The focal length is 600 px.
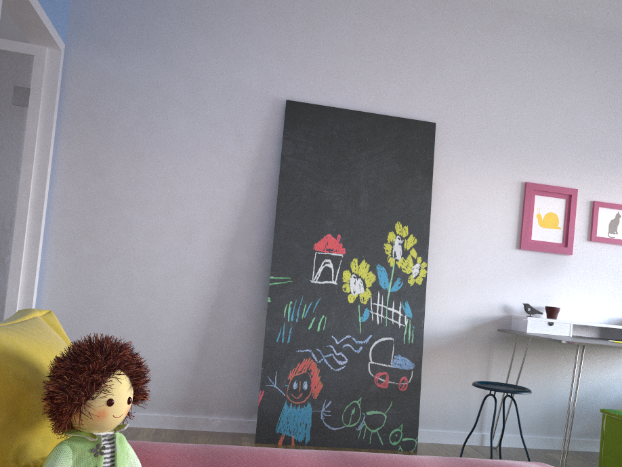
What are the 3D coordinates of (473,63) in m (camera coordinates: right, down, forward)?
(1.05, -1.10, 3.94)

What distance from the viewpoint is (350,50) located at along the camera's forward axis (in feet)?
12.5

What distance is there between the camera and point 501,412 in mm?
3795

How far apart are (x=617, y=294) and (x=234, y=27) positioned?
302 centimetres

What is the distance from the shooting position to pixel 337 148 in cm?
368

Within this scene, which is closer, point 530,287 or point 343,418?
point 343,418

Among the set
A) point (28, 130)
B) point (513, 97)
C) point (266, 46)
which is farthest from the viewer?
point (513, 97)

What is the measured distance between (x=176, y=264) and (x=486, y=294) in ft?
6.43

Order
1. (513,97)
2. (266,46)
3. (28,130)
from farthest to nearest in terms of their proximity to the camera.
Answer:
(513,97) > (266,46) > (28,130)

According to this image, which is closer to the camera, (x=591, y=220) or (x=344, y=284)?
(x=344, y=284)

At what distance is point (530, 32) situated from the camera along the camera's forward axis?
13.2 ft

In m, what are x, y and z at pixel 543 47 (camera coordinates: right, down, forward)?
(1.54, -1.23, 4.03)

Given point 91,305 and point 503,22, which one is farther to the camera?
point 503,22

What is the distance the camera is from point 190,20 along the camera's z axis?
12.0ft

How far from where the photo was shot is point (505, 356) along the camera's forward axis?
3826mm

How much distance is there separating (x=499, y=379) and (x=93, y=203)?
2.72 m

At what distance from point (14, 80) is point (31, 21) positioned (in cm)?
43

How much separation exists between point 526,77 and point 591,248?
121cm

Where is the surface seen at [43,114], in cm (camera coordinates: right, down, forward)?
(-148, -65, 338)

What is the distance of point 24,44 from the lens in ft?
11.0

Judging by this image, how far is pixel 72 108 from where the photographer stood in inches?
138

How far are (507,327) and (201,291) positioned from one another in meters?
1.96

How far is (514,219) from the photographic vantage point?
391 centimetres
